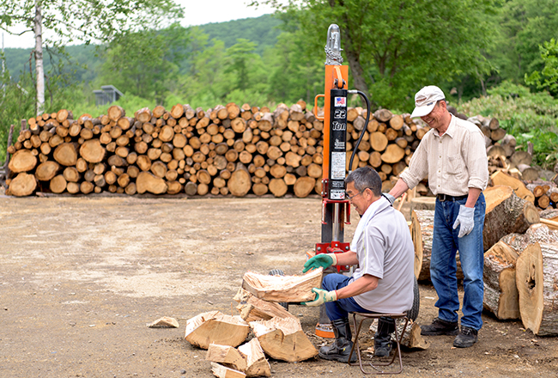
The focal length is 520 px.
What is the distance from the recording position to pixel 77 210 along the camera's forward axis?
31.9ft

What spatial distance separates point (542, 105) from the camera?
18.2m

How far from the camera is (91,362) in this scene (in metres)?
3.25

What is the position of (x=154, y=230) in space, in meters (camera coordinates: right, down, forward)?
(-1.89, 0.63, 7.92)

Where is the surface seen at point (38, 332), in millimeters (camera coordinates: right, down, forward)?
(-1752, 1040, 3779)

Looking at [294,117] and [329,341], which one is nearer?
[329,341]

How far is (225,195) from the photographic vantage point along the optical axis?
11672 mm

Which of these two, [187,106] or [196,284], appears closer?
[196,284]

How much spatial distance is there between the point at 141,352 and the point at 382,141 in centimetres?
866

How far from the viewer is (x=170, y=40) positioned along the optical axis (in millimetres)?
45375

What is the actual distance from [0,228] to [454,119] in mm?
6929

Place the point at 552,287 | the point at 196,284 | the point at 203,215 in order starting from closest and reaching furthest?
the point at 552,287
the point at 196,284
the point at 203,215

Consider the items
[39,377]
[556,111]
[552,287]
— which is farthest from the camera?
[556,111]

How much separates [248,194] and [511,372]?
28.9ft

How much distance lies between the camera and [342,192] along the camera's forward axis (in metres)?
3.90

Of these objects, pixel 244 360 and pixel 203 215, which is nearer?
pixel 244 360

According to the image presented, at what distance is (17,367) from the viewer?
3174 mm

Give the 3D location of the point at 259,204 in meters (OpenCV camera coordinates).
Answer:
(-0.39, 0.32, 10.57)

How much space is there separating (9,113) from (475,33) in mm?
16256

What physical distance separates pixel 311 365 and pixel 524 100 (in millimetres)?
19374

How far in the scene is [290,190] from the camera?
11.8m

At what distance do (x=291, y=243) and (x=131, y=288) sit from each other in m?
2.60

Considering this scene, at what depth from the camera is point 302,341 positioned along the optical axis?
133 inches
